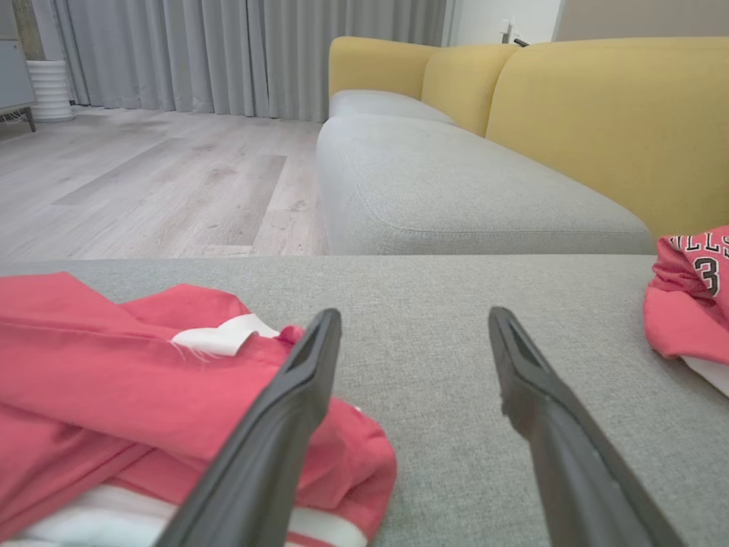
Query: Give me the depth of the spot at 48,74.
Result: 245.3 centimeters.
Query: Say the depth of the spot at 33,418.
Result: The camera is 13.9 centimeters from the spot at 33,418.
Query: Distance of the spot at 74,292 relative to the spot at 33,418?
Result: The distance is about 6.8 centimeters.
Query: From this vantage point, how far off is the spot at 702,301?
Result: About 24.9 centimeters from the camera.
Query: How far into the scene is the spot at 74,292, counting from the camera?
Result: About 18.9 centimeters.
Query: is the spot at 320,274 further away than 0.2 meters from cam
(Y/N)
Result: Y
